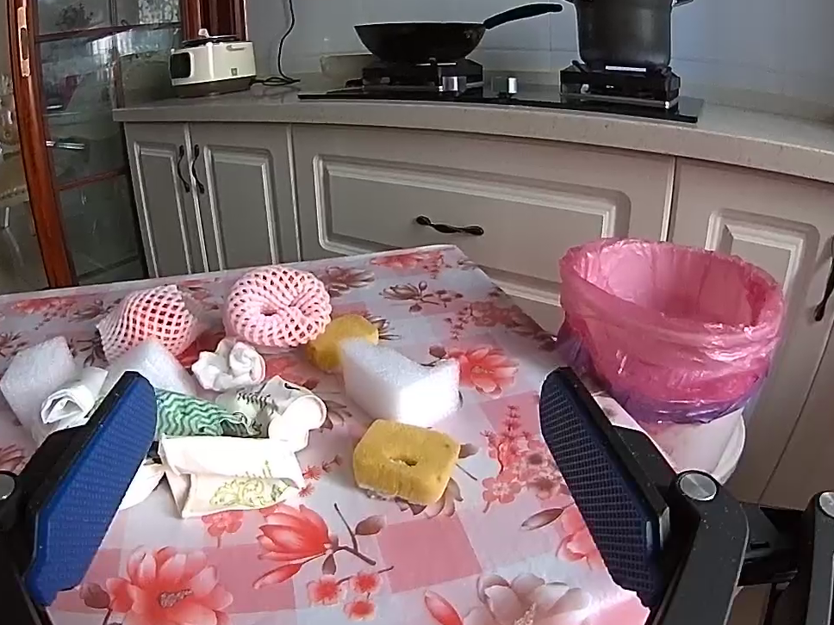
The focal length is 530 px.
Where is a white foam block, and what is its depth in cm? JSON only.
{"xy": [396, 389], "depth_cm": 39.7}
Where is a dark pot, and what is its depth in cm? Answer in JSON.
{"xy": [621, 20], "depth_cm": 80.0}
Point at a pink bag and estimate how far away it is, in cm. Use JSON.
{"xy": [674, 327], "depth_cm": 37.7}
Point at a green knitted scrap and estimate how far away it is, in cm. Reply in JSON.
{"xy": [181, 416], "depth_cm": 36.5}
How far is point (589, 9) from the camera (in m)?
0.842
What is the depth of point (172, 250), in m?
1.574
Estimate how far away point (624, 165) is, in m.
0.686
